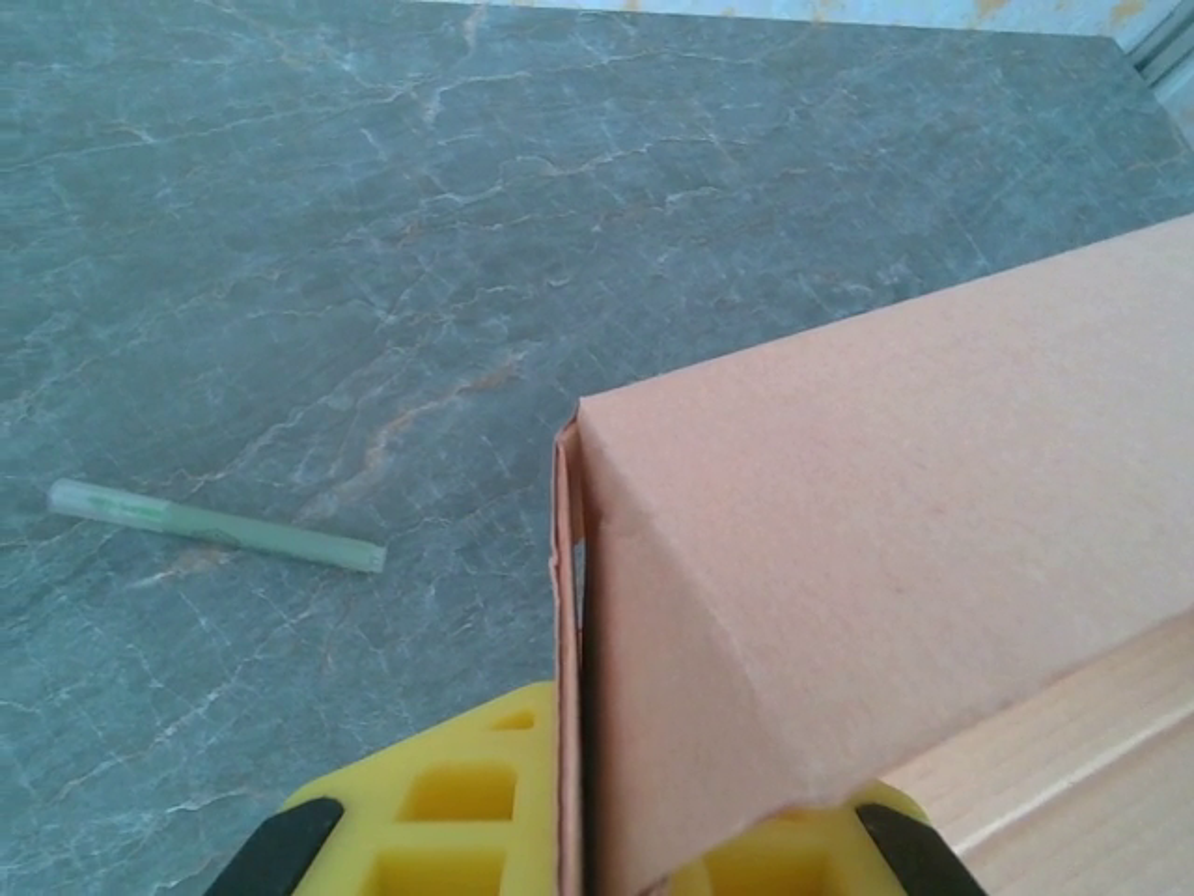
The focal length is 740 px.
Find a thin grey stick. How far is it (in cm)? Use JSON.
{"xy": [215, 527], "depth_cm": 27.9}
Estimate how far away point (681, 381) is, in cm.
6.8
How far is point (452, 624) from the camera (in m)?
0.29
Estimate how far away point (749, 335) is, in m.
0.38
